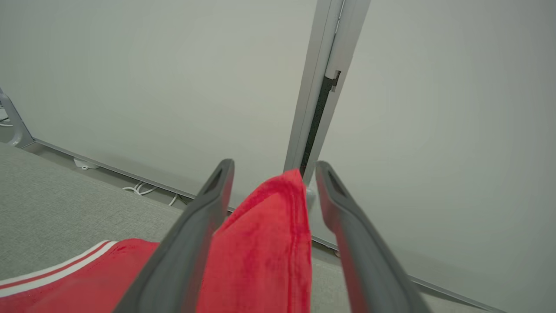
Seen from the camera, the spot at (x=54, y=276) lies at a depth of 17.6 cm.
The spot at (x=402, y=156) appears at a camera distance of 37.6 cm.
Of the spot at (x=409, y=259) and the spot at (x=445, y=117), the camera is closer to the spot at (x=445, y=117).
Measured point to point, the spot at (x=326, y=74) and the spot at (x=290, y=94) are 7.0 cm apart.
Relative to the camera, the spot at (x=290, y=94) sits at a depth of 37.6 cm.
